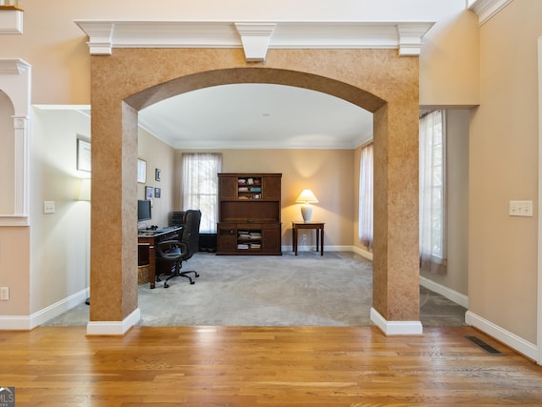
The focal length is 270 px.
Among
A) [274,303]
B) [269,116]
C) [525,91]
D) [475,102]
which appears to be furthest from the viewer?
[269,116]

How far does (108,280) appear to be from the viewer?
2.35 meters

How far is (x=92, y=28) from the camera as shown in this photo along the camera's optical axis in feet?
7.48

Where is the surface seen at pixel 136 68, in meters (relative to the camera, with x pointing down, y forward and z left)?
(-1.21, 2.39, 1.20)

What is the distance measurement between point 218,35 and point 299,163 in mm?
4727

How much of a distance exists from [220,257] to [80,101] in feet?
13.7

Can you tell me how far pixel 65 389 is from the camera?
166cm

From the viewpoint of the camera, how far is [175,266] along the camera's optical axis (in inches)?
165

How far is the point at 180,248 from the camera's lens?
13.9 ft

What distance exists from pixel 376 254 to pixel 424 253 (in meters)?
1.59

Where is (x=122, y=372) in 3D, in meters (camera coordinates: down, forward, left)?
(1.16, 1.84, 1.03)

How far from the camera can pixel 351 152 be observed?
7.03 m

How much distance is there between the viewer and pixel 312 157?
22.9ft

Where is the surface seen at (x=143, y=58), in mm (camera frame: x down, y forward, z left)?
(-1293, 2396, 1144)

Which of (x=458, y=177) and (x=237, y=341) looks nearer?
(x=237, y=341)

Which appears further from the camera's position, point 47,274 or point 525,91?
point 47,274

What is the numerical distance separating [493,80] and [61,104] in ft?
12.7

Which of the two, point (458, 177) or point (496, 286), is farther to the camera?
point (458, 177)

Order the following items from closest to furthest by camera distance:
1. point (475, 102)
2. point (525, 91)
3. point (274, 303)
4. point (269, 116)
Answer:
point (525, 91) < point (475, 102) < point (274, 303) < point (269, 116)

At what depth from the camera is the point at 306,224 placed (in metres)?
6.32

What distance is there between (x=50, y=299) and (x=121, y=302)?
0.97 metres

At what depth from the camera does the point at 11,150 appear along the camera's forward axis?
8.25ft

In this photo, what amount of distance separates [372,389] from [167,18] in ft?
10.9
